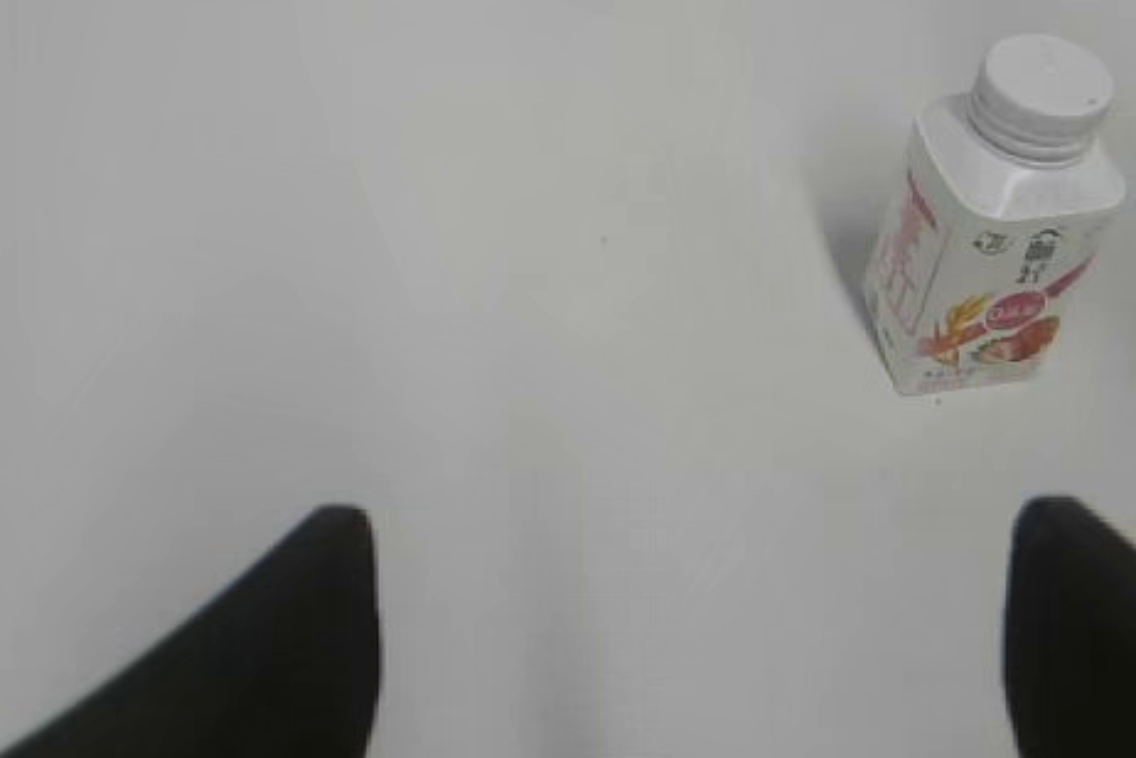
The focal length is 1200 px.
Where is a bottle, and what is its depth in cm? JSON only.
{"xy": [992, 259], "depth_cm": 31.3}
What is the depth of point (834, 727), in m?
0.290
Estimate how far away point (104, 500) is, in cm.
32.1
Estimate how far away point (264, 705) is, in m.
0.088
